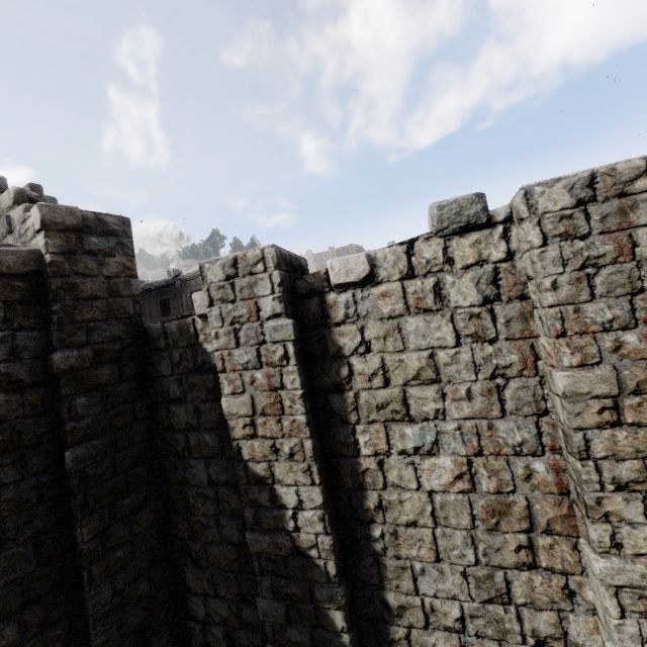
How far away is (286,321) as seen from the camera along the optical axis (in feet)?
14.4

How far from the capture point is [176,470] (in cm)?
561

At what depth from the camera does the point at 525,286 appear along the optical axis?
388 centimetres

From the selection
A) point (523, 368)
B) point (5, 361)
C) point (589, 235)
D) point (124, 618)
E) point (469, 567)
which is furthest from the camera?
point (124, 618)

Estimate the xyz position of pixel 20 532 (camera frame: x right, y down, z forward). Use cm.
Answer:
(-412, 284, 440)

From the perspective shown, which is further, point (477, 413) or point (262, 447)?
point (262, 447)

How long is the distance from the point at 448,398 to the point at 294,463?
2.24 meters

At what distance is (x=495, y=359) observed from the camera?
4004mm

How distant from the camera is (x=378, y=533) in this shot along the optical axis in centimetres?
454

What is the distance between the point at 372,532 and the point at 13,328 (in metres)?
5.86

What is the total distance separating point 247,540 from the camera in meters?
4.72

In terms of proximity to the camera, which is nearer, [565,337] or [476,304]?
[565,337]

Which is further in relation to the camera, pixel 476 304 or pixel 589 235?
pixel 476 304

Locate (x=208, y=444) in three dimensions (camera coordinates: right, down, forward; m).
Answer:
(-1.91, 2.01, 5.38)

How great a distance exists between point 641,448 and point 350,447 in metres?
3.18

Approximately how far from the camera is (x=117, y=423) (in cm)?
529

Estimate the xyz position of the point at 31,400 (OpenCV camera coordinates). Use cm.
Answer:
(-421, 112, 467)

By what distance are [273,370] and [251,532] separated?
243cm

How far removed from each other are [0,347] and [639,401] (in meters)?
7.76

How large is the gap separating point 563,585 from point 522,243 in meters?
4.12

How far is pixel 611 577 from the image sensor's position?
3373 mm

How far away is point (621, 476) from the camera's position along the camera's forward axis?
3336mm

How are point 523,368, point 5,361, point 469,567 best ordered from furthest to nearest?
1. point 5,361
2. point 469,567
3. point 523,368
